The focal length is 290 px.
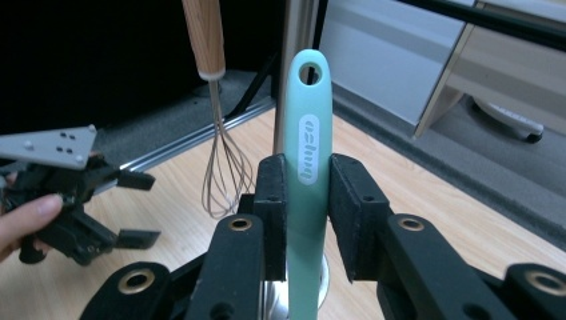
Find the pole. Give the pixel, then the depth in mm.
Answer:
[298, 24], 160 mm

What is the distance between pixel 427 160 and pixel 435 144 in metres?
0.15

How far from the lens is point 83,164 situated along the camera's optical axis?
259mm

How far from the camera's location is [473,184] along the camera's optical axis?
1.31 meters

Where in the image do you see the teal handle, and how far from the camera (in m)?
(306,154), 0.097 m

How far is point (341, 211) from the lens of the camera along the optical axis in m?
0.09

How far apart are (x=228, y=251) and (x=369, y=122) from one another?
1630 mm

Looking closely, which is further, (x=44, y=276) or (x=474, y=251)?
(x=474, y=251)

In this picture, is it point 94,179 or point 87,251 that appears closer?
point 87,251

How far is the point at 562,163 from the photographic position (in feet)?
4.71

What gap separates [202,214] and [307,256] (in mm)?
343

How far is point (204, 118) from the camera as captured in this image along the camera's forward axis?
5.285 feet

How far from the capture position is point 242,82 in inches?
72.65

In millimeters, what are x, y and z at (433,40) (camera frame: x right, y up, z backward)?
(648, 513, -1238)

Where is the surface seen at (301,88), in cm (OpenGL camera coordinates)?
(0.6, 2.3, -9.3)

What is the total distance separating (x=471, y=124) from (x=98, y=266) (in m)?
1.85

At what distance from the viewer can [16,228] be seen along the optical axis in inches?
9.43

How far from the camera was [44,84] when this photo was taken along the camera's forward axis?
1086mm

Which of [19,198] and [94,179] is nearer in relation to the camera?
[19,198]
